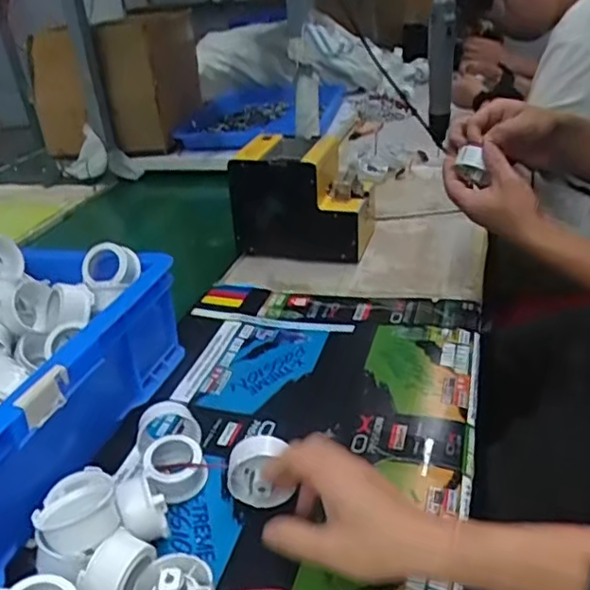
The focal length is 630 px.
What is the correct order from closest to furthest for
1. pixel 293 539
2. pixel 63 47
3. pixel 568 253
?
1. pixel 293 539
2. pixel 568 253
3. pixel 63 47

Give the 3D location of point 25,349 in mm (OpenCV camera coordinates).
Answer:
(-259, 52, 607)

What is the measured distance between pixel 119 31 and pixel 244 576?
1078 mm

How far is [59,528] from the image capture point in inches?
16.54

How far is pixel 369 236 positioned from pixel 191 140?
60.8 centimetres

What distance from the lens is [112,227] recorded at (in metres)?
1.324

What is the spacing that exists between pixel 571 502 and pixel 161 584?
0.543 metres

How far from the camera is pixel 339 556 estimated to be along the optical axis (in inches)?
15.80

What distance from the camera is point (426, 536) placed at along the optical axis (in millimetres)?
388

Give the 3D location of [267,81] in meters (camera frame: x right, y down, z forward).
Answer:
(-0.073, -0.562, 1.665)

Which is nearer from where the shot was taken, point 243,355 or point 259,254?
point 243,355

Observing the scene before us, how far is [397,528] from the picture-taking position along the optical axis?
394 millimetres

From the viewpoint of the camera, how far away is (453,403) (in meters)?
0.592

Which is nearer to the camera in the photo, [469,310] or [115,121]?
[469,310]

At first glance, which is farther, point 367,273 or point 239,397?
point 367,273

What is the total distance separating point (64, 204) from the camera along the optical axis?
3.871 ft

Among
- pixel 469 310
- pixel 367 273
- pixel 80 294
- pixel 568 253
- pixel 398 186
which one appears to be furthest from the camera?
pixel 398 186

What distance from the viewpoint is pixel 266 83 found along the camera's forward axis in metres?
1.667

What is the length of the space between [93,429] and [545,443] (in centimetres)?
50.8

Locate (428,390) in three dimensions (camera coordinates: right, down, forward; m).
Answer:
(0.128, 0.092, 0.606)

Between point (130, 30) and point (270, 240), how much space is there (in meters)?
0.604

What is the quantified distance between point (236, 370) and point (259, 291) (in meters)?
0.165

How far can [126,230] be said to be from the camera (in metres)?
1.348
